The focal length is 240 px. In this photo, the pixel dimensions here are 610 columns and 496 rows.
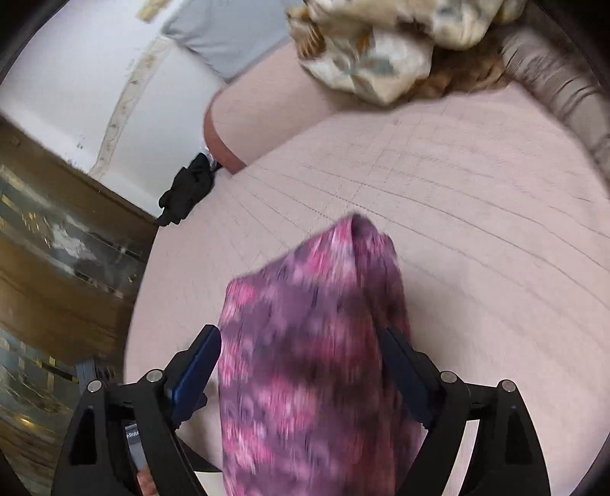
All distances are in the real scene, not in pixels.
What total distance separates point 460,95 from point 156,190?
1.486 meters

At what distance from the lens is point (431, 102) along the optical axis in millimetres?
281

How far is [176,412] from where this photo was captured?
0.062 metres

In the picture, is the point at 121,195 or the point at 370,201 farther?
the point at 121,195

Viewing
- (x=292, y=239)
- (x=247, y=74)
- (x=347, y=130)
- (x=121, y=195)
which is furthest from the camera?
(x=121, y=195)

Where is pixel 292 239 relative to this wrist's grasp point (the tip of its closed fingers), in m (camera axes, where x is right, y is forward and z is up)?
(-0.014, 0.215, 0.071)

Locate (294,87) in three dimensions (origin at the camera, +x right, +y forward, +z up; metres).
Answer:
(-0.017, 0.450, 0.425)

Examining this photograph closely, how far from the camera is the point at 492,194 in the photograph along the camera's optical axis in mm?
177

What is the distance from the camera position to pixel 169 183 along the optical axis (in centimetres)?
113.3

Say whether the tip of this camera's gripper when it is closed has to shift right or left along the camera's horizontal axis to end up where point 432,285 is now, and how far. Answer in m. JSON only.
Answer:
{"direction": "right", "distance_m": 0.120}

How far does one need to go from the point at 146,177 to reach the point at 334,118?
1.168m

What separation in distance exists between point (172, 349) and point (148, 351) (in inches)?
7.64

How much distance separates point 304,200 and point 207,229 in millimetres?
316

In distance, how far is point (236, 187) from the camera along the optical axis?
0.586 metres

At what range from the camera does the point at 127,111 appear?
68.3 centimetres

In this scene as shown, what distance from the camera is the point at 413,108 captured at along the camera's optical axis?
0.304m

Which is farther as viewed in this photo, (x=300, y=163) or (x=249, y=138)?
(x=249, y=138)

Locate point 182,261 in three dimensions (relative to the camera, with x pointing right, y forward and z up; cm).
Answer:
(-33.8, 59.9, 0.3)

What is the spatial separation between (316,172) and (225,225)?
0.805 ft

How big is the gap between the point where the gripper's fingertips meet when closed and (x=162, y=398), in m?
0.085

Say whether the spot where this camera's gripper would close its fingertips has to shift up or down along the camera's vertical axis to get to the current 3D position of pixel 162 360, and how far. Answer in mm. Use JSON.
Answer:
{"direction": "down", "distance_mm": 195}

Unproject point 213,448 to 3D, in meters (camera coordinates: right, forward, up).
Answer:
(-0.137, 0.258, -0.290)

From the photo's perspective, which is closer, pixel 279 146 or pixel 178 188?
pixel 279 146

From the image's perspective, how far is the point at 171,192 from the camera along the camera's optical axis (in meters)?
0.730

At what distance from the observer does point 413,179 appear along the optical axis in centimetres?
25.3

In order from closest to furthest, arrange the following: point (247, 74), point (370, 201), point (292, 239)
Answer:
point (370, 201), point (292, 239), point (247, 74)

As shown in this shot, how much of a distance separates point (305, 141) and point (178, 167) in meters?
0.878
